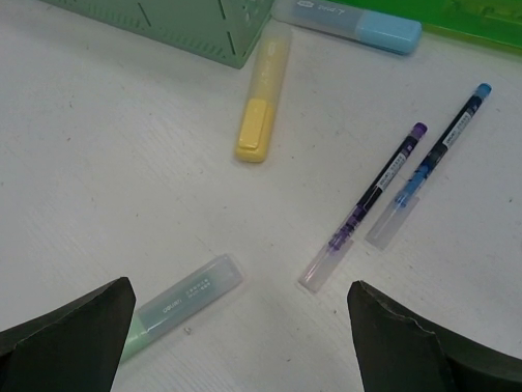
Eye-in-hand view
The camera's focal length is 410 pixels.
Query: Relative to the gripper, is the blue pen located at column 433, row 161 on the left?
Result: no
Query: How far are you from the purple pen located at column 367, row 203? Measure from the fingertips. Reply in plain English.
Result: 6.2 inches away.
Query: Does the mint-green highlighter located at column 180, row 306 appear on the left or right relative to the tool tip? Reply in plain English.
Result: The answer is left.
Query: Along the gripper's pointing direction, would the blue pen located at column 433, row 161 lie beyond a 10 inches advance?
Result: no
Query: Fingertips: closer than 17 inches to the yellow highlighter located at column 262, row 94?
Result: yes
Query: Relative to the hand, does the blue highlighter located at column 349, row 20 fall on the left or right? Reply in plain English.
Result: Confirmed: right.
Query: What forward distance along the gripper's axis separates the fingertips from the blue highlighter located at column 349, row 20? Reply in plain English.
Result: About 9.7 inches along the axis.
